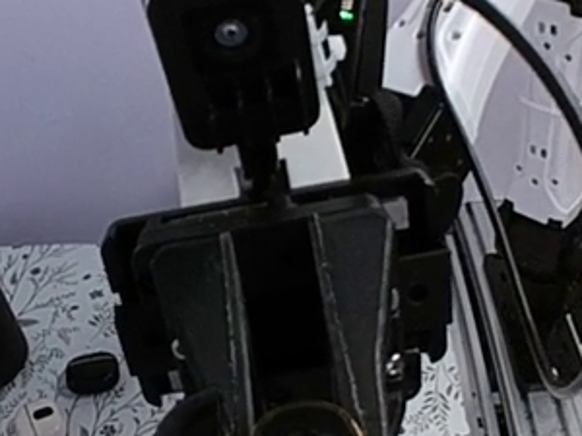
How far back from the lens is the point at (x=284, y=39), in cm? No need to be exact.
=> It's roughly 15 cm from the lens.
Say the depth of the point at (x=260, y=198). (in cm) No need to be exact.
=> Estimated at 19 cm.
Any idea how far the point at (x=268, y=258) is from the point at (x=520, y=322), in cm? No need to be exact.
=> Around 52 cm.
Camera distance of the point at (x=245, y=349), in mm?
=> It's roughly 144 mm from the lens.
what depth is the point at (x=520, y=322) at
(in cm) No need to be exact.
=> The depth is 63 cm.
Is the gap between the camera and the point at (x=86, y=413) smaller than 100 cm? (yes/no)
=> yes
